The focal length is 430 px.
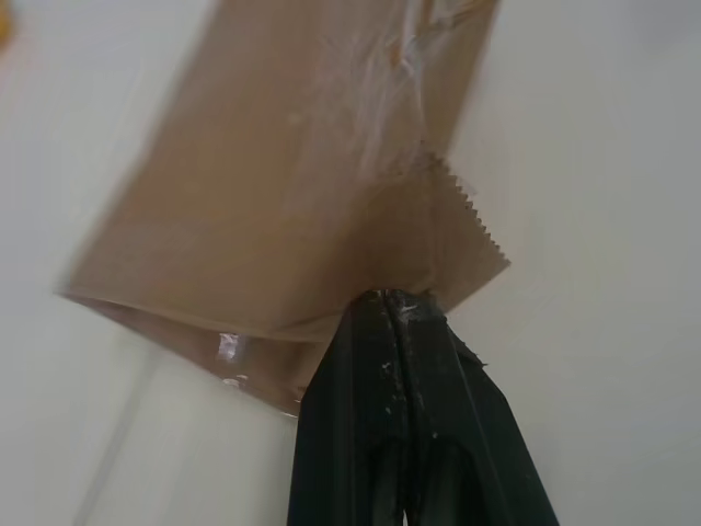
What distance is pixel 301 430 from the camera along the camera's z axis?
63 millimetres

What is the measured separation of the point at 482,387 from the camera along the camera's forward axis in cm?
6.6

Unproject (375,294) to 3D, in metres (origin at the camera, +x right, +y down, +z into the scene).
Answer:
(0.005, 0.006, 0.088)

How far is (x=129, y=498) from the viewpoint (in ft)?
0.58

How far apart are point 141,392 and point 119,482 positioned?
0.04 m

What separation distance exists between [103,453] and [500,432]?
0.626 ft

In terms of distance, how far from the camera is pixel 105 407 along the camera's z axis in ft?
0.64

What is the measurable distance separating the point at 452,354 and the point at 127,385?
17.7 centimetres

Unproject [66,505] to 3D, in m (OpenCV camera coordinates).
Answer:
(-0.121, 0.102, 0.181)

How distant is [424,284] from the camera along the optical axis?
93 millimetres

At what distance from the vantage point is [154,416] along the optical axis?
18.7 cm

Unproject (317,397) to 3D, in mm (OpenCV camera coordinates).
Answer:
(-5, 20, 67)

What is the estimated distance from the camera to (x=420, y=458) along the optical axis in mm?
59

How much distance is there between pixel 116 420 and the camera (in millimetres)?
191

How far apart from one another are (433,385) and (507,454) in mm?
13

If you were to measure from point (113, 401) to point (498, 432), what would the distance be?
0.624ft

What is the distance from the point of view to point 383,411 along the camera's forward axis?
0.197ft

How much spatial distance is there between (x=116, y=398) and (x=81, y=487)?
1.49 inches
